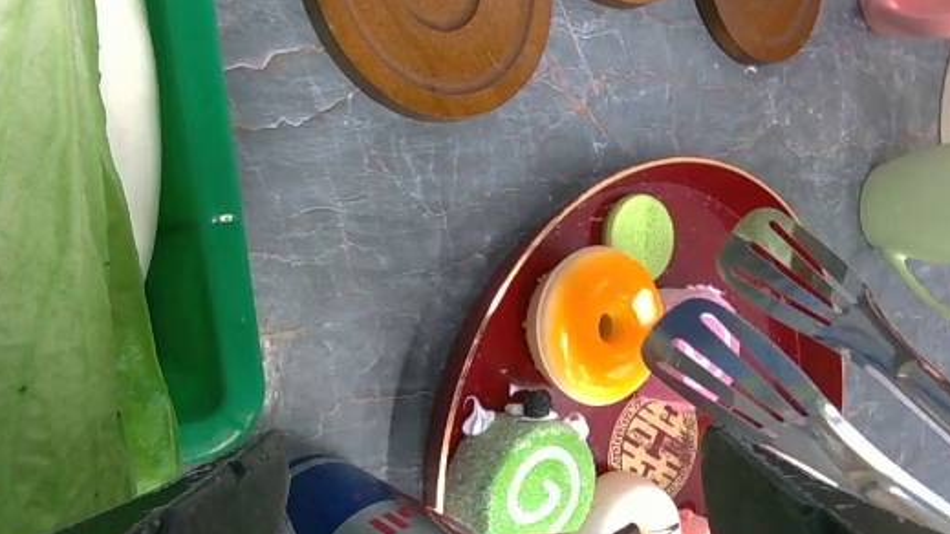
If an object at the centre and the green crate near column 198, row 238 were listed from right to left, would the green crate near column 198, row 238 be listed after or before the centre object?
Options: after | before
Answer: after
If I push the green crate near column 198, row 238 from its right side, will it move toward the centre or away from the centre of the photo?
Options: toward the centre | away from the centre
Answer: away from the centre
